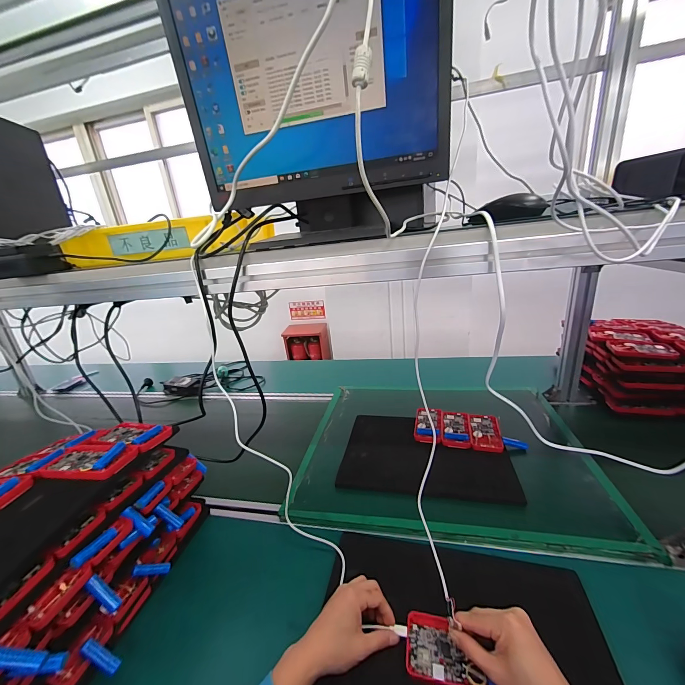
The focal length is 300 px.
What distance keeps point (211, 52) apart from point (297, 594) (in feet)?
2.54

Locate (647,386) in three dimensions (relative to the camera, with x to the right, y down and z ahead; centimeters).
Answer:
(75.0, 10.9, 75.0)

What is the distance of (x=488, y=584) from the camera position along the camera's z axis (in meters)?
0.44

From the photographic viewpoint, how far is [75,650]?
0.37m

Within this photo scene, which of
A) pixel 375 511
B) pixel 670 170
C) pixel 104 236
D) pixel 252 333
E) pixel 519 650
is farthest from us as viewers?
pixel 252 333

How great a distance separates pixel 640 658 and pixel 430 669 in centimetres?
25.7

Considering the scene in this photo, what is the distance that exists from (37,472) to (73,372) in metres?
1.19

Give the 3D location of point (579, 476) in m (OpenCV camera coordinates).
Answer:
(0.462, 0.261, 0.593)

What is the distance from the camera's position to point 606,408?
81.0 centimetres

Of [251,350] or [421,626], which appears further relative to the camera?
[251,350]

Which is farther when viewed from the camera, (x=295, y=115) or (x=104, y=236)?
(x=104, y=236)

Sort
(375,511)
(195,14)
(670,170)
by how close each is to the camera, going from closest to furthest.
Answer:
1. (670,170)
2. (195,14)
3. (375,511)

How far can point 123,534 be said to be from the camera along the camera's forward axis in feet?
1.37

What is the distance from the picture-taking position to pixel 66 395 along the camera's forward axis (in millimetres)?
1344

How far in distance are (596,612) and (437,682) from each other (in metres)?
0.24

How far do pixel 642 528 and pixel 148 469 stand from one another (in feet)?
2.59

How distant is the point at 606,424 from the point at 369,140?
91.3cm

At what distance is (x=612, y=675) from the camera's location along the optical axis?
0.34m

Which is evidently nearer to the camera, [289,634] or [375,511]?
[289,634]

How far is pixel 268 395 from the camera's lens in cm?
103.3

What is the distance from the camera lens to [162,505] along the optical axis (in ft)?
1.58

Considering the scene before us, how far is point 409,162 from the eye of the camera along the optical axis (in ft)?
1.40

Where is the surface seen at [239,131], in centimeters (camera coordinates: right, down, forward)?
(-15.3, -31.3, 45.1)
